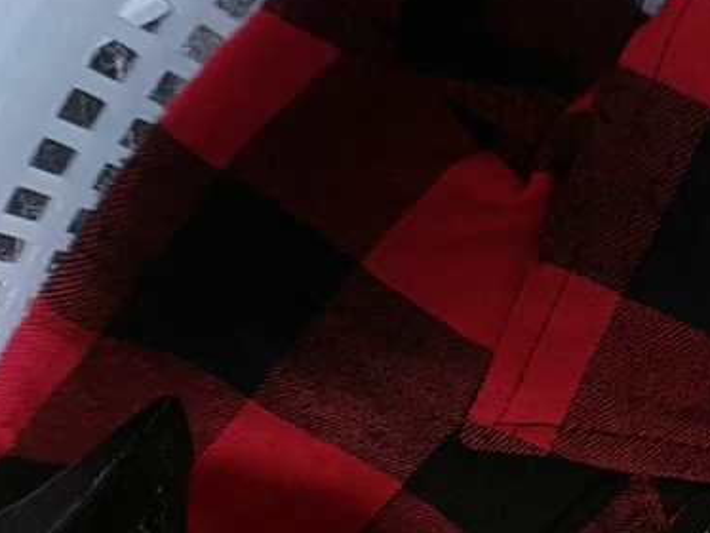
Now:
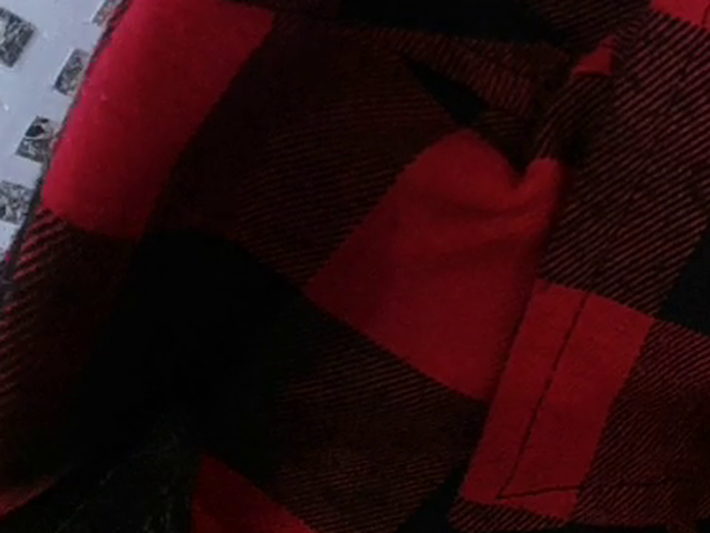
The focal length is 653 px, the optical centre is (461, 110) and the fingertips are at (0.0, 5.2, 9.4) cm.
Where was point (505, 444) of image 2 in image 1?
[504, 383]
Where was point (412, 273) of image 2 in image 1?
[443, 251]
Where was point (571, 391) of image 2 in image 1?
[556, 347]
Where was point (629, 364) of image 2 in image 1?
[601, 331]
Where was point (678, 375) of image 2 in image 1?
[641, 345]
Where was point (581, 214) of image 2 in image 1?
[565, 213]
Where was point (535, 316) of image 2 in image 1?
[530, 288]
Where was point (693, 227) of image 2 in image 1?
[648, 226]
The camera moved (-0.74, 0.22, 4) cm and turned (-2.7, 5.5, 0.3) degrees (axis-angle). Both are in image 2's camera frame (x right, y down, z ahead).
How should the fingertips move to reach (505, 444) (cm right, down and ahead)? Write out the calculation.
In image 1: (504, 383)
Lens distortion: noticeable, but triangulation still works here
Corrected for the turn = (504, 383) rotated by (2.7, -5.5, -0.3) degrees = (442, 347)
Parallax in y = 347 - 444 = -97 px
Pixels from centre = 347 - 110 = 237 px
Depth = (focal length × move down - pixels from centre × move ahead) / parallax = (653 × 0.22 - 237 × 4) / (-97) = (143.66 - 948) / (-97) = -804.34 / (-97) = 8.3 cm
Right of the camera ≈ 0.6 cm
Down from the camera ≈ 4.7 cm
From the fingertips = (right, down, depth) - fingertips = (0.6, 4.7, 8.3) - (0.0, 5.2, 9.4) = (0.6, -0.5, -1.1) cm
Between the fingers? yes
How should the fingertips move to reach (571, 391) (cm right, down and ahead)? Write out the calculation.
In image 1: (556, 347)
Lens distortion: noticeable, but triangulation still works here
Corrected for the turn = (556, 347) rotated by (2.7, -5.5, -0.3) degrees = (493, 310)
Parallax in y = 310 - 391 = -81 px
Pixels from centre = 310 - 110 = 200 px
Depth = (focal length × move down - pixels from centre × move ahead) / parallax = (653 × 0.22 - 200 × 4) / (-81) = (143.66 - 800) / (-81) = -656.34 / (-81) = 8.1 cm
Right of the camera ≈ 1.5 cm
Down from the camera ≈ 3.8 cm
From the fingertips = (right, down, depth) - fingertips = (1.5, 3.8, 8.1) - (0.0, 5.2, 9.4) = (1.5, -1.4, -1.3) cm
Between the fingers? no
